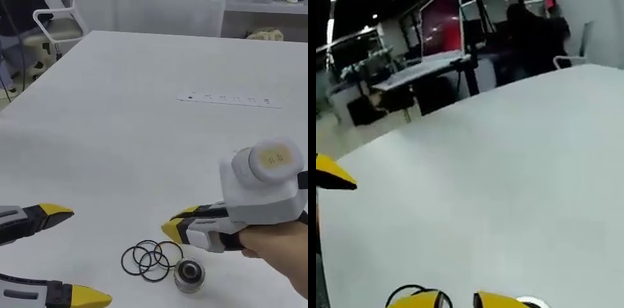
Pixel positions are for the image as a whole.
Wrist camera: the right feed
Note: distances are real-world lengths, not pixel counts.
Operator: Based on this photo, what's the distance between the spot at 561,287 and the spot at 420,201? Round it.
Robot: 0.19 metres.
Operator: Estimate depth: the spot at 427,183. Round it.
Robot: 0.30 metres.
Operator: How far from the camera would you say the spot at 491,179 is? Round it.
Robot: 0.28 metres.
